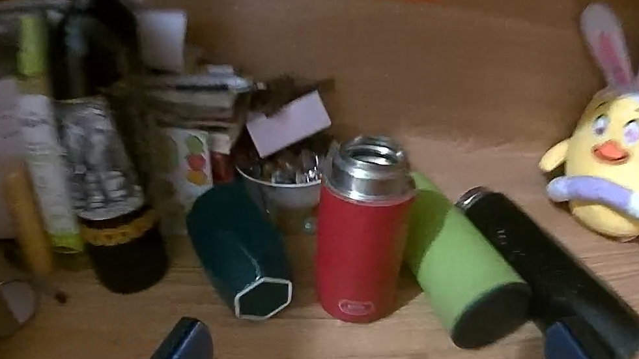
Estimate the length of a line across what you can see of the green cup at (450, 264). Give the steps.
Real size ≈ 6.0 cm
Edge pixels: (422, 289), (483, 235)
Size in pixels = √((483 − 422)² + (289 − 235)²) = 81 px
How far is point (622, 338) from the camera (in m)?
0.222
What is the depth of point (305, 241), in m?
0.365
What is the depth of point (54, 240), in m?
0.256
